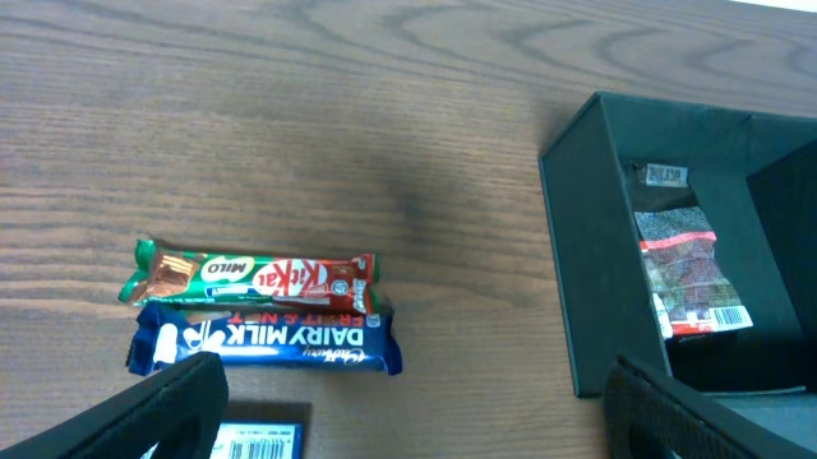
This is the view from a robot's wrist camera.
Operator: With the gripper not moving, is it right or left that the KitKat bar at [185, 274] must go in the image to align with it?
1) right
2) left
Robot: 1
Operator: How must the blue wrapper at [294, 339] translate in the camera frame (left/right, up/down, forward/back) to arrive where the KitKat bar at [185, 274] is?
1) right 6.0 centimetres, down 3.6 centimetres, back 0.0 centimetres
2) left 6.0 centimetres, up 3.6 centimetres, back 0.0 centimetres
3) right 6.0 centimetres, up 3.6 centimetres, back 0.0 centimetres
4) left 6.0 centimetres, down 3.6 centimetres, back 0.0 centimetres
Robot: 2
